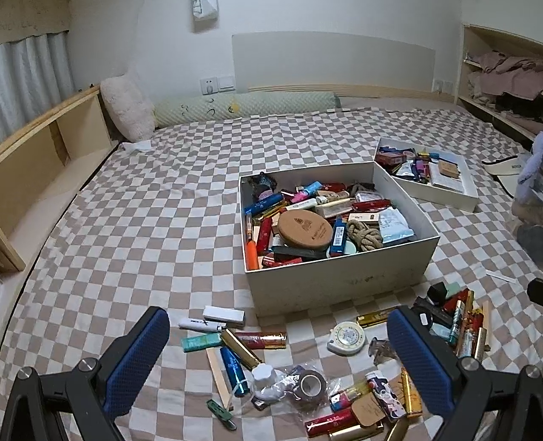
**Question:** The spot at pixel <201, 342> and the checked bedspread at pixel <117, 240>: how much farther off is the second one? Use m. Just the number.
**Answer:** 0.19

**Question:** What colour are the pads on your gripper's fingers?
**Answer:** Blue

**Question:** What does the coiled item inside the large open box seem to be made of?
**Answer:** Rope or cord

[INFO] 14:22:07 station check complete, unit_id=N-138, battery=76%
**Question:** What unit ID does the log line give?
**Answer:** N-138

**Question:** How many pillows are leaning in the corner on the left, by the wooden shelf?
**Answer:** One

